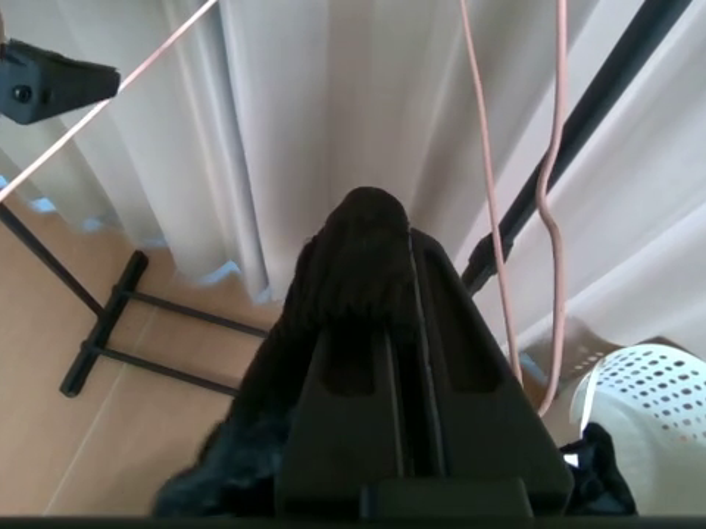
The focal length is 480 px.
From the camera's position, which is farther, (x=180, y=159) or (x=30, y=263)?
(x=30, y=263)

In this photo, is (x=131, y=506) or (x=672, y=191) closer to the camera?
(x=672, y=191)

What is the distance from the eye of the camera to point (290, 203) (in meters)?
0.90

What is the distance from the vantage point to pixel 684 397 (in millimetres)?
1081

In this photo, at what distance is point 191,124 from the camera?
84.7cm

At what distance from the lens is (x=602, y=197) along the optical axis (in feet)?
2.26

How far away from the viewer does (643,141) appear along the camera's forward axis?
1.940 feet

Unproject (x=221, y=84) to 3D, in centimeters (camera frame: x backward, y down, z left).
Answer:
(-64.6, -24.4, 17.8)

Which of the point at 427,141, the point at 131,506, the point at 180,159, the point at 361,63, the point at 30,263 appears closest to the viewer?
the point at 361,63

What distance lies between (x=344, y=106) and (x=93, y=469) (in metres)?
1.02

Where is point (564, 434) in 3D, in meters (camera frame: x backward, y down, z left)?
(-0.933, 0.334, -0.415)

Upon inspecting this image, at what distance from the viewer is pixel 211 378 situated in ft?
3.99

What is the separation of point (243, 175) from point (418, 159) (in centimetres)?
30.1

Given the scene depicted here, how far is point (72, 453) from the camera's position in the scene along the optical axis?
1118 mm

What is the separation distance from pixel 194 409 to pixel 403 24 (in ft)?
3.33

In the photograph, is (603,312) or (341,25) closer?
(341,25)

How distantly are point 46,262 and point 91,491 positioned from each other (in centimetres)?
54.2

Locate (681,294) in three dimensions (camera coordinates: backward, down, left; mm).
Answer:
(-785, 50, -546)

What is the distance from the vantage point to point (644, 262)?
75.1cm

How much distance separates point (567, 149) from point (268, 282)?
954 mm

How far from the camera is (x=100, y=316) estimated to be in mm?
1224

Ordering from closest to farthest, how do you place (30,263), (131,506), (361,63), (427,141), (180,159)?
(361,63) < (427,141) < (180,159) < (131,506) < (30,263)

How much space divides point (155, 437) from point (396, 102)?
38.47 inches
